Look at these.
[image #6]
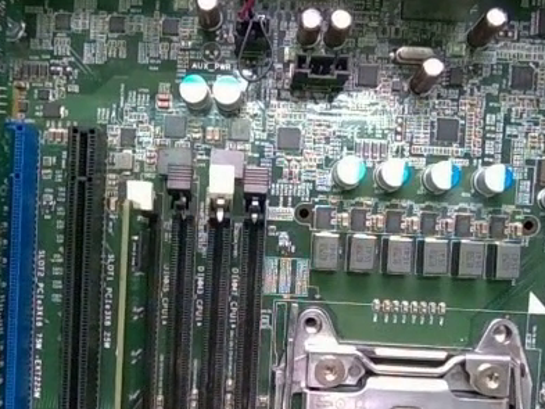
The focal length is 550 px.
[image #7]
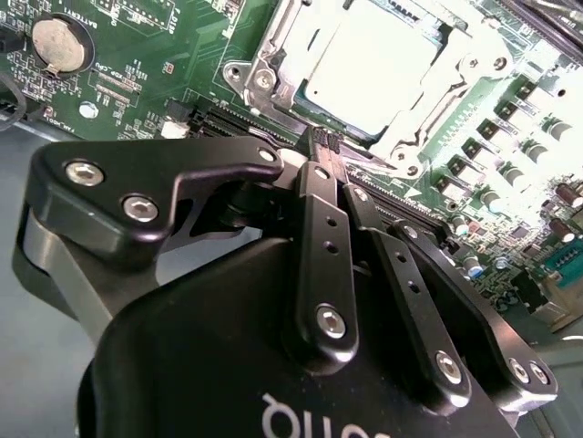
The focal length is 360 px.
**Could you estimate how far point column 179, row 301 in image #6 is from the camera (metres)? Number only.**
0.157

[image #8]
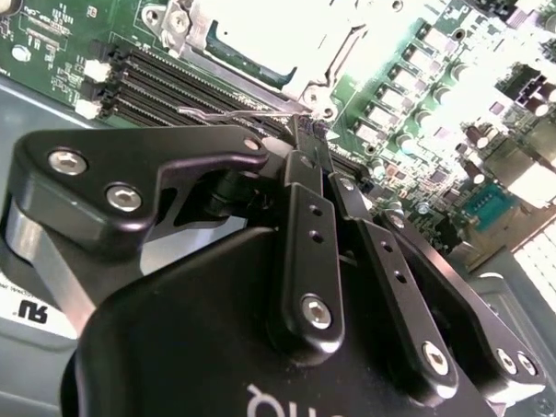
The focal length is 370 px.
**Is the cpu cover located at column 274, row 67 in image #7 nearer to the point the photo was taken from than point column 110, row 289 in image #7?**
No.

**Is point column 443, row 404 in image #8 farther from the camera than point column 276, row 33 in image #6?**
No.

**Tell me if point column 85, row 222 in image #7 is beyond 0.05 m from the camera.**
Yes.

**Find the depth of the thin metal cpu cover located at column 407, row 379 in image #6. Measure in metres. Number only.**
0.155

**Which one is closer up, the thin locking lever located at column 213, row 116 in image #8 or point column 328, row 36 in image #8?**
point column 328, row 36 in image #8

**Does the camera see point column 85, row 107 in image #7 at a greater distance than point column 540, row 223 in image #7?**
No.

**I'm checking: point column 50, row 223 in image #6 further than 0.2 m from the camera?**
No.

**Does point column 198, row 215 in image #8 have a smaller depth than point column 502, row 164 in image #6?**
Yes.

